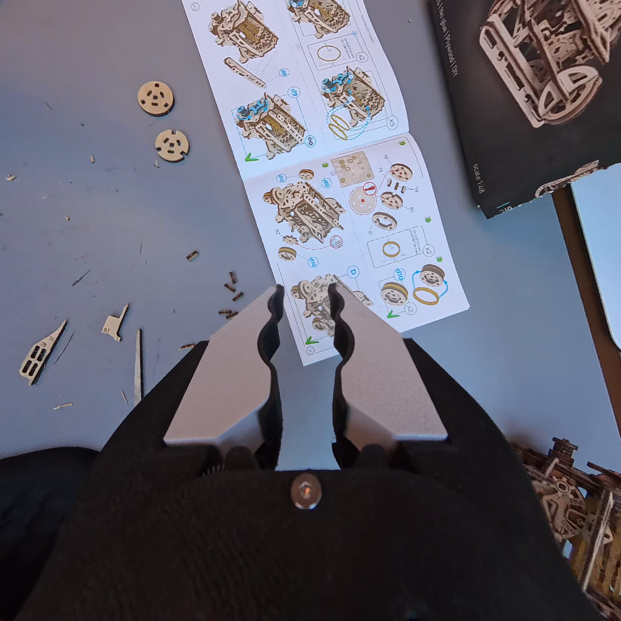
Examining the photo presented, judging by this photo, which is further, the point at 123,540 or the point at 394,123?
the point at 394,123

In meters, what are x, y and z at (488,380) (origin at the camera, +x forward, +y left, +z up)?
(0.210, -0.144, -0.056)

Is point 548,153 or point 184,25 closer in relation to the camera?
point 548,153

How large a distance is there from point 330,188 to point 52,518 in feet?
0.958

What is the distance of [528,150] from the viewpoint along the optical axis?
0.167 m

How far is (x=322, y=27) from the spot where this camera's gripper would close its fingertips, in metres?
0.227

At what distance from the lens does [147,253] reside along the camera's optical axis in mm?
196

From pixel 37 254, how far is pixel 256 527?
252mm

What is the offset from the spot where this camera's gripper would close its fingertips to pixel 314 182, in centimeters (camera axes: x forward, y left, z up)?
(5.0, -0.5, 8.6)

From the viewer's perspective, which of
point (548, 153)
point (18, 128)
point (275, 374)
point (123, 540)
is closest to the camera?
point (123, 540)

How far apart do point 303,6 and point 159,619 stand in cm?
34.2

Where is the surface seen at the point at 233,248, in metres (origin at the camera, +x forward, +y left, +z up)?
(0.201, 0.060, 0.048)

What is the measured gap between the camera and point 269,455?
0.192 meters

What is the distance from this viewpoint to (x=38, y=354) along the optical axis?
0.185m

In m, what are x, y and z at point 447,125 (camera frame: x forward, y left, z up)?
(0.216, -0.114, 0.153)

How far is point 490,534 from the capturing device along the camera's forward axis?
0.045 meters

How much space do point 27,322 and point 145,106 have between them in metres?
0.182

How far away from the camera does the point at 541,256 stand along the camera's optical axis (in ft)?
0.714

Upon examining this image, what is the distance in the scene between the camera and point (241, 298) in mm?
200

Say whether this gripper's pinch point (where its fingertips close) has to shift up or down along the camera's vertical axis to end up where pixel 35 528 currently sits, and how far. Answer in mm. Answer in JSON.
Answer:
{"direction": "down", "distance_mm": 151}

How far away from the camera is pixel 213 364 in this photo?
84mm

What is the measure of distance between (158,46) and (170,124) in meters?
0.063

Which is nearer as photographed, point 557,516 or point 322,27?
point 557,516

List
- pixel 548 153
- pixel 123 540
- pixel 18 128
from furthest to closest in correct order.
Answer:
pixel 18 128, pixel 548 153, pixel 123 540

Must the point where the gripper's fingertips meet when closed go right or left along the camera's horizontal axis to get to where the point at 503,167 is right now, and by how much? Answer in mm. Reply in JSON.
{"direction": "right", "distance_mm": 137}

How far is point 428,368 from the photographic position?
83 mm

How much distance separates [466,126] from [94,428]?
0.357m
